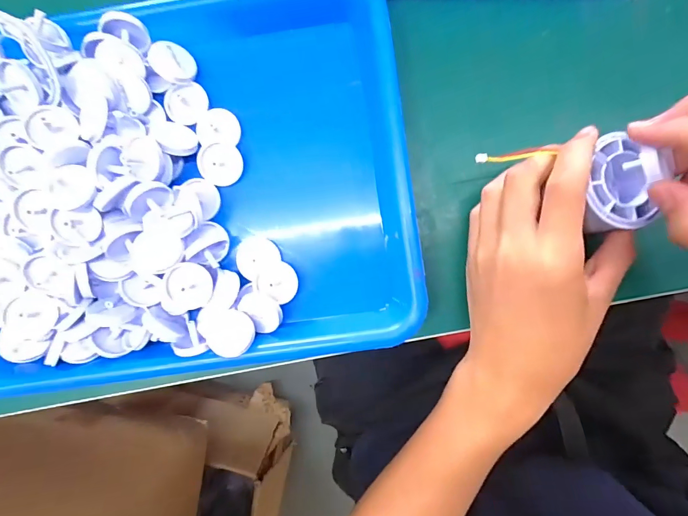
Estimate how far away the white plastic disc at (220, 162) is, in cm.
27.4
